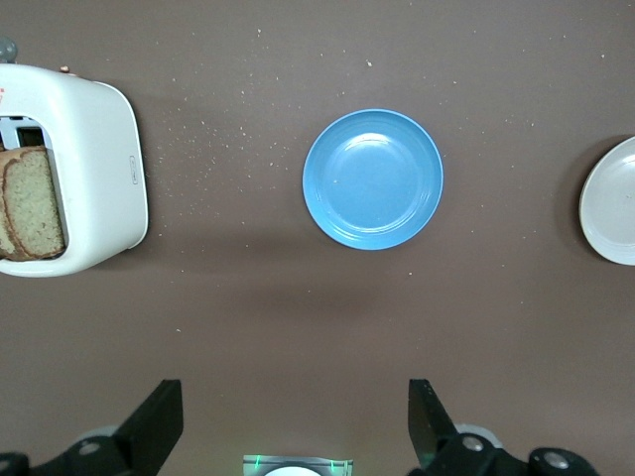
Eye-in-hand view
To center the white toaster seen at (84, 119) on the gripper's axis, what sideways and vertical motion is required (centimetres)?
24.5 cm left and 17.2 cm up
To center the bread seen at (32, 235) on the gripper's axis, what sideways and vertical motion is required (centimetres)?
27.0 cm left and 5.1 cm up
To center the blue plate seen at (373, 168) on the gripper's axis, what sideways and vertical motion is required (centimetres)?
8.5 cm right and 13.4 cm up
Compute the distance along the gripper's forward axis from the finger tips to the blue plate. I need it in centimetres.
Around 40.2 cm
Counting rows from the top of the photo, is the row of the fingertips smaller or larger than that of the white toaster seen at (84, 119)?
Larger
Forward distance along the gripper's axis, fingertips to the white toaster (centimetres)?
Around 26.1 cm
